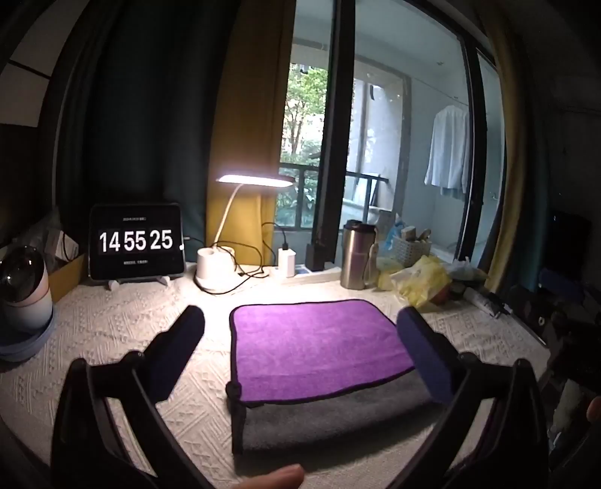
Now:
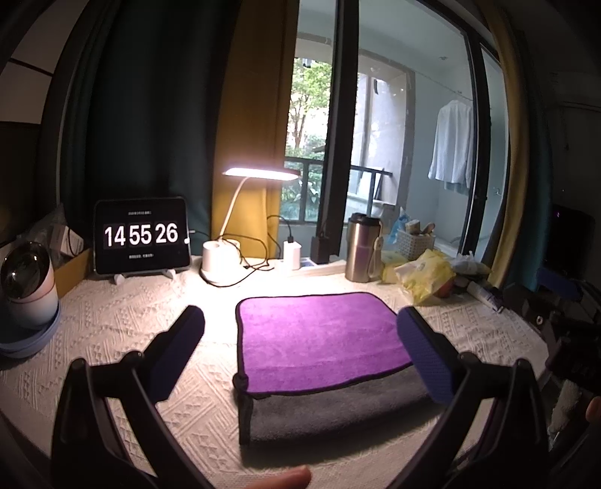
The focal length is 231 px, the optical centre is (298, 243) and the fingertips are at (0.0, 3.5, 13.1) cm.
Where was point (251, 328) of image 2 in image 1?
[245, 336]
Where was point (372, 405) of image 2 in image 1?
[367, 414]
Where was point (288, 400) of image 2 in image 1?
[281, 409]
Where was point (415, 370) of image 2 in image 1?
[412, 376]
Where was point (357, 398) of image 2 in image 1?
[351, 406]
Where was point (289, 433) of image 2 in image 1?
[282, 443]
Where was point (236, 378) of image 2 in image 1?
[229, 386]
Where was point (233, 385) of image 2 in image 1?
[226, 394]
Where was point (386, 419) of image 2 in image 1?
[381, 428]
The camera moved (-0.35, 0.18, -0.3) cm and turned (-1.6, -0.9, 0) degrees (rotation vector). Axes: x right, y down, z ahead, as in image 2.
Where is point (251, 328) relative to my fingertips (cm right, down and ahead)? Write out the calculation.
Same point in image 1: (245, 336)
Lens distortion: small
With the camera's turn undone = (245, 336) rotated by (1.6, 0.9, 0) degrees = (249, 328)
Shift in x = 249 - 251 = -2 px, too small to triangulate
Estimated depth ~ 35.1 cm
Right of the camera ~ -7.6 cm
Down from the camera ~ 13.7 cm
Offset = (right, down, depth) - fingertips = (-7.6, 13.7, 35.1) - (0.0, 3.5, 13.1) = (-7.6, 10.2, 22.0) cm
If I closed now, would that point be between the fingertips? no
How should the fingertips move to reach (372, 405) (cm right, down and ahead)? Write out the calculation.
Same point in image 1: (367, 414)
Lens distortion: too large to triangulate
Estimated depth ~ 20.2 cm
Right of the camera ~ 8.4 cm
Down from the camera ~ 18.1 cm
Offset = (right, down, depth) - fingertips = (8.4, 18.1, 20.2) - (0.0, 3.5, 13.1) = (8.4, 14.6, 7.1) cm
If I closed now, would that point be between the fingertips? no
